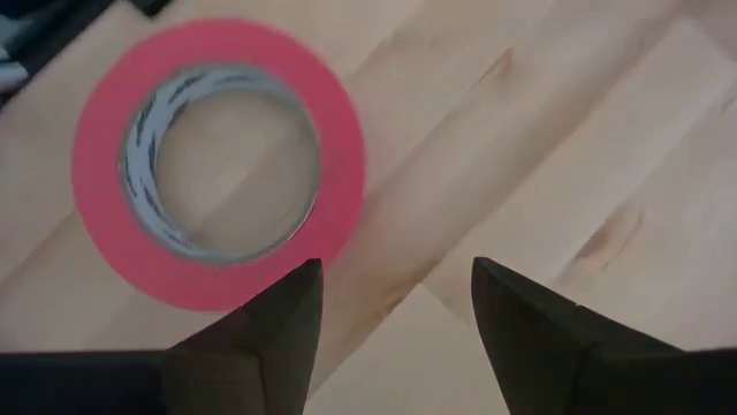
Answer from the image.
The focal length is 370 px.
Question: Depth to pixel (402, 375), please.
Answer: 17.0 cm

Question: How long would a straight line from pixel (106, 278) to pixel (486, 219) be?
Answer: 17.5 cm

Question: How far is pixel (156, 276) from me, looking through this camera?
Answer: 14.4 cm

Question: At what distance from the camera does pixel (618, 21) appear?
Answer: 18.4 cm

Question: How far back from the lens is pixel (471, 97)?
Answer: 17.8 cm

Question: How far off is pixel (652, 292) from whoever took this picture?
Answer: 17.8 cm

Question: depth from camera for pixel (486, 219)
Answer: 17.6 cm

